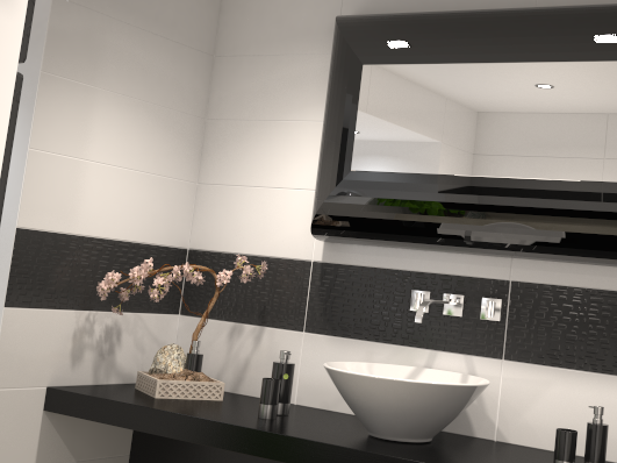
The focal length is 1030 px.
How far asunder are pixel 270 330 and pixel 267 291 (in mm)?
158

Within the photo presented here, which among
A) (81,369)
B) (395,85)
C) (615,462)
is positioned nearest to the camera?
(615,462)

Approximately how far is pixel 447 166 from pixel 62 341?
1.58m

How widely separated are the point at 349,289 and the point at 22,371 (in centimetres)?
121

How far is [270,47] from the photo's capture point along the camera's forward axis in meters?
4.35

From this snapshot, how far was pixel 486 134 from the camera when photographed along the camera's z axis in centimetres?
344

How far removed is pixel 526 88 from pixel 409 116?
45 centimetres

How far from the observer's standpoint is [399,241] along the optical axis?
148 inches

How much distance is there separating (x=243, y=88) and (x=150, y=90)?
0.41 meters

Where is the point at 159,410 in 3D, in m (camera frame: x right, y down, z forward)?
(-0.50, 0.60, 3.60)

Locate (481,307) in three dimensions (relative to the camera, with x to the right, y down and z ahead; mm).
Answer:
(618, 273, 3661)

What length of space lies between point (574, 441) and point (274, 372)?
46.8 inches

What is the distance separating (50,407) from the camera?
390cm

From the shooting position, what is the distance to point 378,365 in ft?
12.2

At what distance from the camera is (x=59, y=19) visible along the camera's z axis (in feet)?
12.5

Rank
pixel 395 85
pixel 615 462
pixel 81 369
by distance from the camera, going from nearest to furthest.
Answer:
1. pixel 615 462
2. pixel 395 85
3. pixel 81 369

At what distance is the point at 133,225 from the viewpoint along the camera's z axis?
13.8ft

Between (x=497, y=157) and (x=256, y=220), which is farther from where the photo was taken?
(x=256, y=220)

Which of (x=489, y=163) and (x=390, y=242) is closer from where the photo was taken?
(x=489, y=163)

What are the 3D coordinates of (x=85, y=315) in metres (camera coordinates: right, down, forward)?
(-0.84, 0.31, 4.04)

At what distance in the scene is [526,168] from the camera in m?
3.34

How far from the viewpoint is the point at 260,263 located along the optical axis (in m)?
4.26

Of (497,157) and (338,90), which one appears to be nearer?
(497,157)
